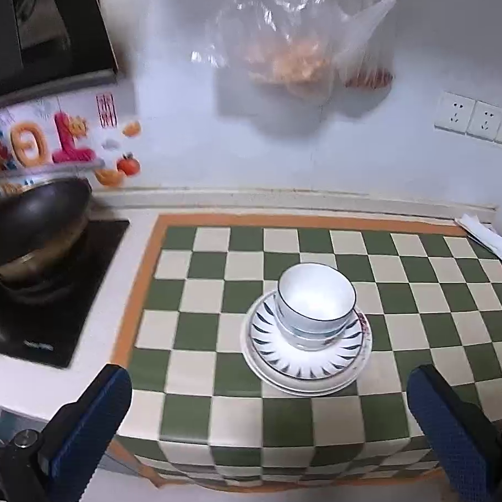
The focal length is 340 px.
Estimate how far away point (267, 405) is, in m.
0.47
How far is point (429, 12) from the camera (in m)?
0.46
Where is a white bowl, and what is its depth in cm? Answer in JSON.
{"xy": [315, 297], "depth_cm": 47.9}
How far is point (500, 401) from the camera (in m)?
0.46
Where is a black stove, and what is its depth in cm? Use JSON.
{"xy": [37, 320], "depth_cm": 54.4}
